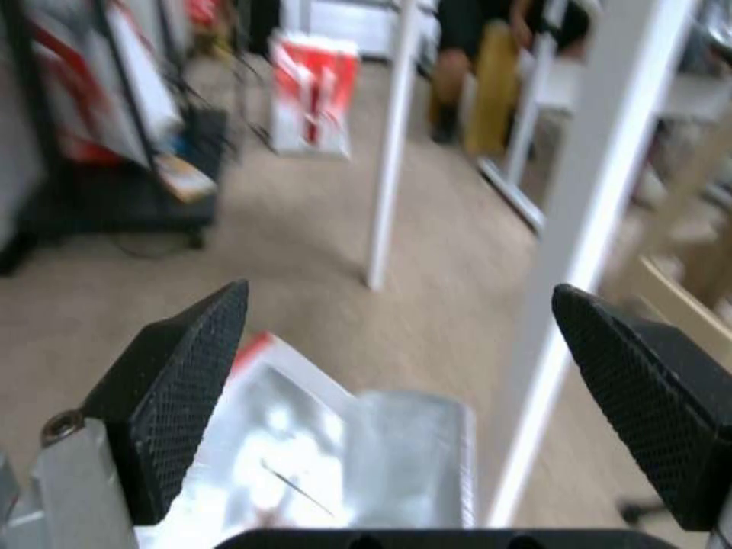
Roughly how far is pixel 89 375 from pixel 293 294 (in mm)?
404

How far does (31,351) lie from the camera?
666 mm

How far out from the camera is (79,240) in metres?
0.892

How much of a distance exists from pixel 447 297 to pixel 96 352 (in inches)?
29.56

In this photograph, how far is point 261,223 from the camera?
3.493ft

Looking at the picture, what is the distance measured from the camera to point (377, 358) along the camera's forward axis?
751 millimetres

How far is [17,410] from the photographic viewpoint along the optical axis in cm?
58.7

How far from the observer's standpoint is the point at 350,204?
1.218 m

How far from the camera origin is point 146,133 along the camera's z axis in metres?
0.863

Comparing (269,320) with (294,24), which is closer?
(269,320)

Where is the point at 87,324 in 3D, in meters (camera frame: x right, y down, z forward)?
(-0.556, 0.075, 0.724)

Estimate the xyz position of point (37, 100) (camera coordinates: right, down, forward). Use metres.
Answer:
(-0.690, -0.273, 0.763)

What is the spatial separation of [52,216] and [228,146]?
60.6cm

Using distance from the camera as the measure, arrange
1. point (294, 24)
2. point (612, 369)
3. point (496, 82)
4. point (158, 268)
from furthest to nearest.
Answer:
point (294, 24), point (496, 82), point (158, 268), point (612, 369)

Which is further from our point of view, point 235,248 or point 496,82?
point 496,82

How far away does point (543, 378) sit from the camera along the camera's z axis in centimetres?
32.0

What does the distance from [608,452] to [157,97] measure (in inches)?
46.21

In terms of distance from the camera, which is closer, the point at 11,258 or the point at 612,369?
the point at 612,369

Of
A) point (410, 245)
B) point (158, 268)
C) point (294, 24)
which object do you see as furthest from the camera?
point (294, 24)

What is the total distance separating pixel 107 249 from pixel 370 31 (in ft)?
7.491

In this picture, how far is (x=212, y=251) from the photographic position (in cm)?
94.3

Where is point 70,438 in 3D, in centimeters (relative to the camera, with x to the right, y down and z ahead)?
(-4.9, 2.0, 6.0)

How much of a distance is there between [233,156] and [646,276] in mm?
1261
